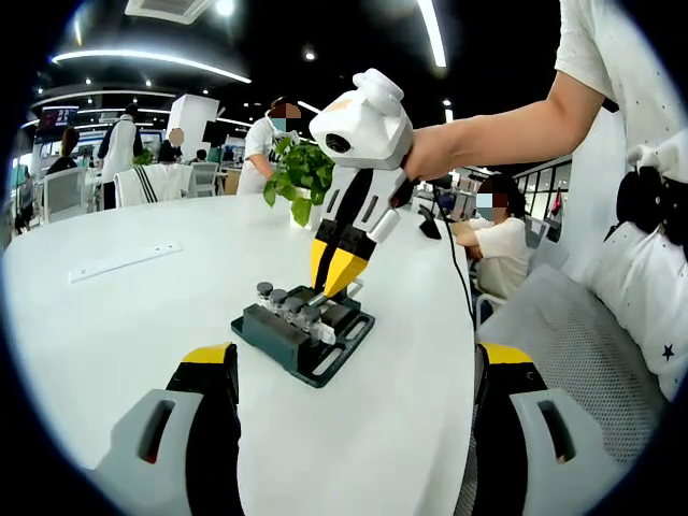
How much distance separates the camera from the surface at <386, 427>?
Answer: 15.7 cm.
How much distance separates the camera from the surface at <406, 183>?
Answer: 19.4 cm.
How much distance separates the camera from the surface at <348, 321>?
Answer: 29.2 cm.
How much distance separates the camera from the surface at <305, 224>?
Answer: 69.6 cm.
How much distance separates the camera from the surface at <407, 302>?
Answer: 39.9 cm.
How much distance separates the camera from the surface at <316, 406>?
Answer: 17.0 cm.
